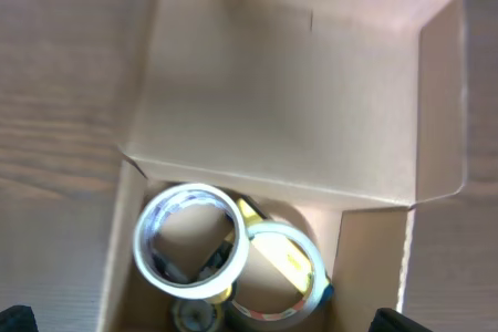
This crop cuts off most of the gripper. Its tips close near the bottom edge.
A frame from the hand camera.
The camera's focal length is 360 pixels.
How much reach is still needed along the approach axis to get level with the white tape roll at (186, 195) in mm?
206 mm
Please check if the fingers are aligned to the white tape roll at (186, 195) within 34 mm. Answer yes or no.
no
How far is the lid at (299, 99) from the end of the gripper fingers in mm?
189 mm
